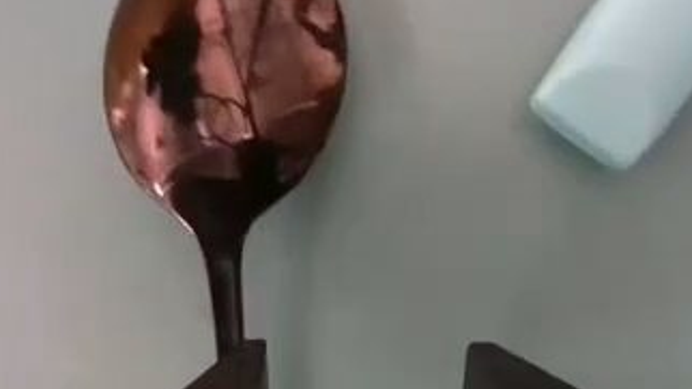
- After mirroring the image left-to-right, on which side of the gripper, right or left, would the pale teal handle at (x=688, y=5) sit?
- Left
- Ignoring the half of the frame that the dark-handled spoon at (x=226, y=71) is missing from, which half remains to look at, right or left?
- Left
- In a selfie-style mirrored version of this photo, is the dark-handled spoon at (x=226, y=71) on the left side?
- No
